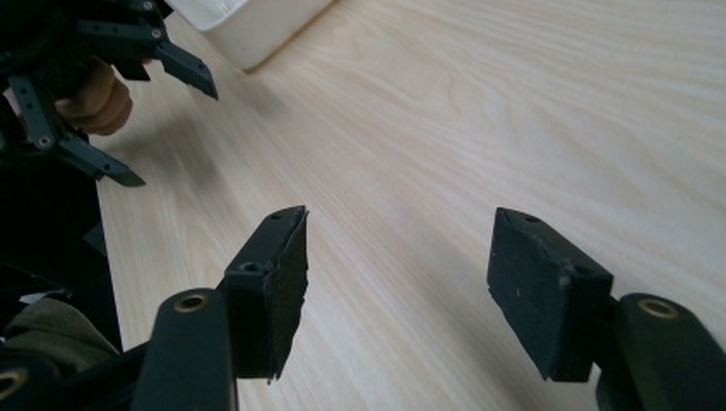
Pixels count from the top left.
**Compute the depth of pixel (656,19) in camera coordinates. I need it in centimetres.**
18.0 centimetres, roughly.

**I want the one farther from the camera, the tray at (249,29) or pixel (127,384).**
It would be the tray at (249,29).

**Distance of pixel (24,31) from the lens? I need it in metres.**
Maybe 0.211 metres.

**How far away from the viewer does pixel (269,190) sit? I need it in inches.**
It's roughly 9.4 inches from the lens.

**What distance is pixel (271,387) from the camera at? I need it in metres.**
Roughly 0.169 metres.

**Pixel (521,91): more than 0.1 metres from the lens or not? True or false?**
true

